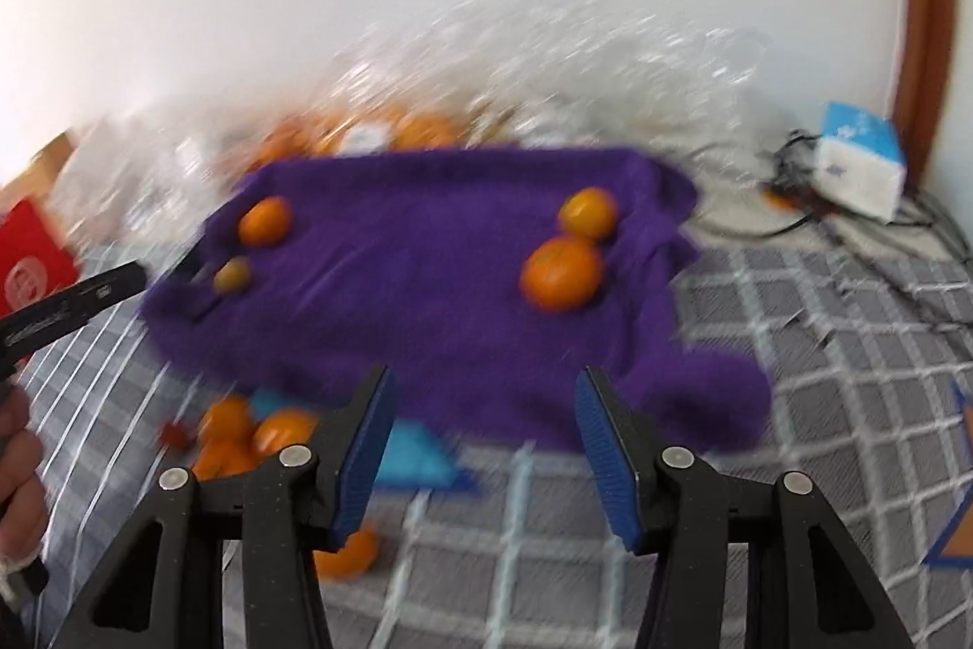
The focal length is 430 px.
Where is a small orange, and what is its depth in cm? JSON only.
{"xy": [588, 213], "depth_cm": 25.5}
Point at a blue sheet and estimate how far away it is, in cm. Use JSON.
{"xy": [414, 460], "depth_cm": 18.2}
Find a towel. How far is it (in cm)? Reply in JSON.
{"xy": [421, 294], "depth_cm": 25.7}
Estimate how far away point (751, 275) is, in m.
0.231
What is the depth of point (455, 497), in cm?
16.7
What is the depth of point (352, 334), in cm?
23.8
